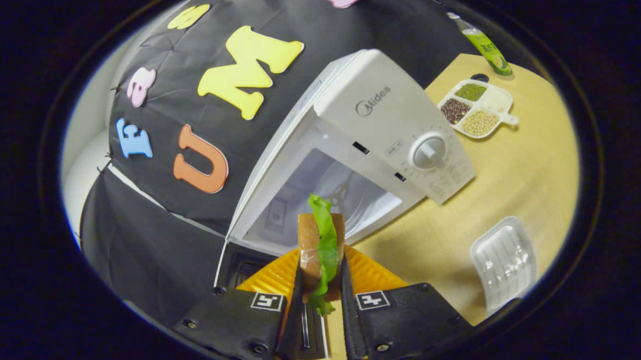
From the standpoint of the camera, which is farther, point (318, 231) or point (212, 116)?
point (212, 116)

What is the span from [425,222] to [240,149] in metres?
0.645

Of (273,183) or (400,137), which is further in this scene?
(273,183)

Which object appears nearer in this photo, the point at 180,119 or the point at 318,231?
the point at 318,231

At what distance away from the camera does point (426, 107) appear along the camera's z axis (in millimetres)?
119

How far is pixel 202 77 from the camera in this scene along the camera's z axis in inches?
16.44

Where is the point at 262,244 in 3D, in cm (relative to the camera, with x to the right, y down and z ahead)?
(-11.8, 15.2, 31.8)

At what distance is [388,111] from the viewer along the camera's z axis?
125 mm

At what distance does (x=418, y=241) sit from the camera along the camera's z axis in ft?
0.775

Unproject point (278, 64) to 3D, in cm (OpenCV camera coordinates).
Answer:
(-13.1, -42.4, 42.8)

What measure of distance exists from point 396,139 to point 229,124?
60.3cm

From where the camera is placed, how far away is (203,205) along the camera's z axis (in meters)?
0.705

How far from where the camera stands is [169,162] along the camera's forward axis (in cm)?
60.2

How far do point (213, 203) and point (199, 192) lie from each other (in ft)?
0.313

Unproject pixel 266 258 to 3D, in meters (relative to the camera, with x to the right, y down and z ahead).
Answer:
(-0.110, 0.183, 0.308)

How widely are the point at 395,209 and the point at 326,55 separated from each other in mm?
525

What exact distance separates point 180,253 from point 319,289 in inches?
30.78

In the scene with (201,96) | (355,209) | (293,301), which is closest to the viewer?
(293,301)

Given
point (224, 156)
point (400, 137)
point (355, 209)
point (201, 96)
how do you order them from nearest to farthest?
point (400, 137) → point (355, 209) → point (201, 96) → point (224, 156)

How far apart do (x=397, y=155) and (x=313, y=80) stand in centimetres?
46.0

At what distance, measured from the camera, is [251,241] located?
31.1 centimetres

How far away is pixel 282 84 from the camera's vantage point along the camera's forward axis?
0.472 meters

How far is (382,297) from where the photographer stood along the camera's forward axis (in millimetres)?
61
